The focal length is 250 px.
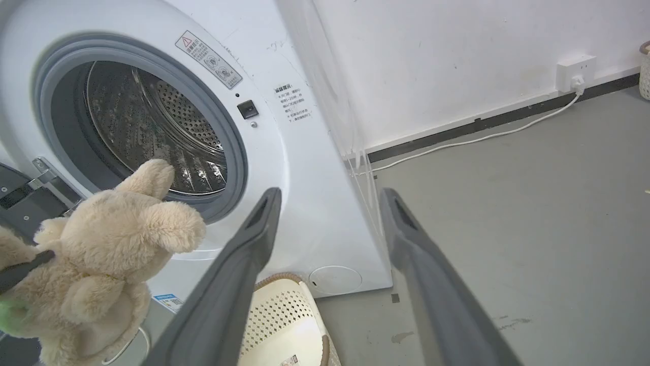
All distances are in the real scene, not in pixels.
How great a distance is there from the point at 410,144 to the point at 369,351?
0.673 m

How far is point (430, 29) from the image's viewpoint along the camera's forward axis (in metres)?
0.703

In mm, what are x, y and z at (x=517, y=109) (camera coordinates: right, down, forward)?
(643, -233, 799)

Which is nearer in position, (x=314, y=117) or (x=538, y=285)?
(x=314, y=117)

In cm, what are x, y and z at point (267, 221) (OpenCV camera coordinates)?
(-2.0, 1.5, 8.9)

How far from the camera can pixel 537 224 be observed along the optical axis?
0.547 meters

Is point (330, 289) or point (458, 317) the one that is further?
point (330, 289)

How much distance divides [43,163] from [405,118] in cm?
92.1

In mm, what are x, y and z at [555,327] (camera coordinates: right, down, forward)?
(401, 253, 402)

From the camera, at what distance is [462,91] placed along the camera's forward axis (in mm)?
795

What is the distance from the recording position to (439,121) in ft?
2.808

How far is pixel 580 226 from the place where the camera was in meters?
0.505

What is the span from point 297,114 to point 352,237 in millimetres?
243

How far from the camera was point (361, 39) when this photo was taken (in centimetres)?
73.3

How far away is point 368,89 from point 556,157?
570mm

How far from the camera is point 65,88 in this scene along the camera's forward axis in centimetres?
36.3

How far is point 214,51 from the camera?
0.298 meters

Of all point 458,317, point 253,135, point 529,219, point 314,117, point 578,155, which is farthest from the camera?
point 578,155

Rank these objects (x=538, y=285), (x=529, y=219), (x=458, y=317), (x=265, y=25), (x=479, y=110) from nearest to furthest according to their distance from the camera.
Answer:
(x=458, y=317) < (x=265, y=25) < (x=538, y=285) < (x=529, y=219) < (x=479, y=110)

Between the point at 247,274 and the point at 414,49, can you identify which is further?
the point at 414,49

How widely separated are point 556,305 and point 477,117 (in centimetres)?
60.5

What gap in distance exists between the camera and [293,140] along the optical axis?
340mm

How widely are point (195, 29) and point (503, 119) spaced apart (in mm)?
932
